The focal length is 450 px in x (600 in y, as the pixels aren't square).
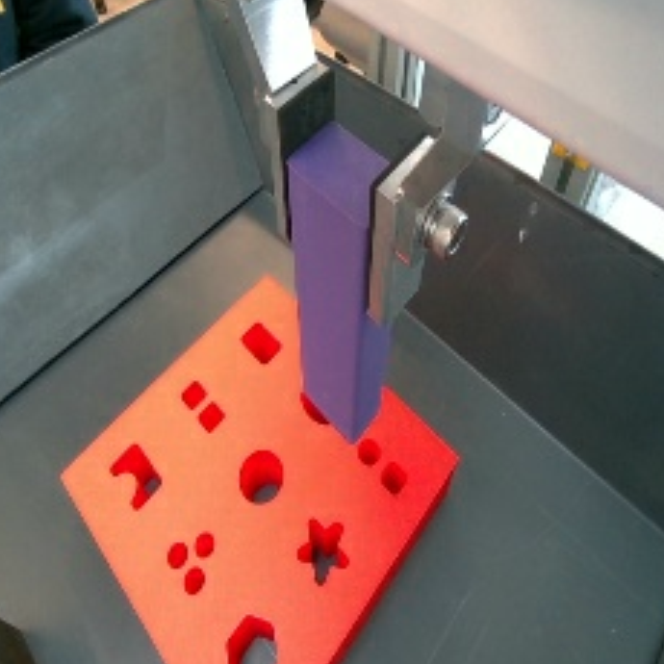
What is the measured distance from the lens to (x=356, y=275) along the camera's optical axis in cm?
13.3

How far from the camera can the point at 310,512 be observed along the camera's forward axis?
1.103 ft

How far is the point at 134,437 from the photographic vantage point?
0.367 meters

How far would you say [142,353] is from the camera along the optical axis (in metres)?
0.468

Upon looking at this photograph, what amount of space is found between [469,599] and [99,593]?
29.7 cm

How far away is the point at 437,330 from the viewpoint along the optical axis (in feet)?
1.561

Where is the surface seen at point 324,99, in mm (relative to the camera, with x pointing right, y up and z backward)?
(-2, 51, -133)

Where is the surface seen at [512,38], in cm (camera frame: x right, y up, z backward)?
(2.7, 3.3, -6.9)

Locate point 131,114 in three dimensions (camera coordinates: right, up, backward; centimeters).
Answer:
(-23.1, 18.9, -51.5)

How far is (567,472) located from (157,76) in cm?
54.3

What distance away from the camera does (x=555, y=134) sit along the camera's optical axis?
7.1cm

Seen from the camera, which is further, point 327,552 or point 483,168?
point 483,168

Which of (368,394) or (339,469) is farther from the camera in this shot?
(339,469)

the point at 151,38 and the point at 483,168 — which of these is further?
the point at 151,38

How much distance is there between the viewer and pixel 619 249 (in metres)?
0.332

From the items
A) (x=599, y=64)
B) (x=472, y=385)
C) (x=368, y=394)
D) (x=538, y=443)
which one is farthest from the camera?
(x=472, y=385)

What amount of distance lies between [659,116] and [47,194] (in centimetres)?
54.0

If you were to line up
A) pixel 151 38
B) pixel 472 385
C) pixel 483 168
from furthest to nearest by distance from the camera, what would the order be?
pixel 151 38, pixel 472 385, pixel 483 168

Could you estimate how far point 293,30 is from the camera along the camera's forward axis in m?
0.123

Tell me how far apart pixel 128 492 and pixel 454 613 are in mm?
265

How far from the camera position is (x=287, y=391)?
38.8 cm

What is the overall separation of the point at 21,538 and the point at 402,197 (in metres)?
0.420

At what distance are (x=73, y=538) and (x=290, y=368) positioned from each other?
0.216 metres
